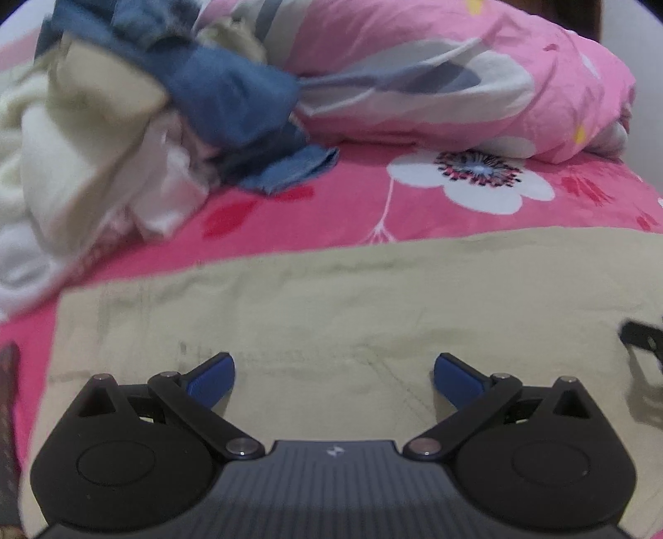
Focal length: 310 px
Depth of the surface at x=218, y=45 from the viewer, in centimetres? About 33.2 centimetres from the camera.
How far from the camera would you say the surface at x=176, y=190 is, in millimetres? Roughly 273 millimetres from the viewpoint.
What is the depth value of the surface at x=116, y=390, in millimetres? 75 millimetres from the camera.
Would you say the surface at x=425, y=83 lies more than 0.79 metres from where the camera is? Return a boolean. False
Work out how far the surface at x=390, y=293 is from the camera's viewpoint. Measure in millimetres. I'd estimate 204 millimetres.
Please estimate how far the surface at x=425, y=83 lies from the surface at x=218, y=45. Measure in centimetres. Somewhere around 30.1 centimetres.
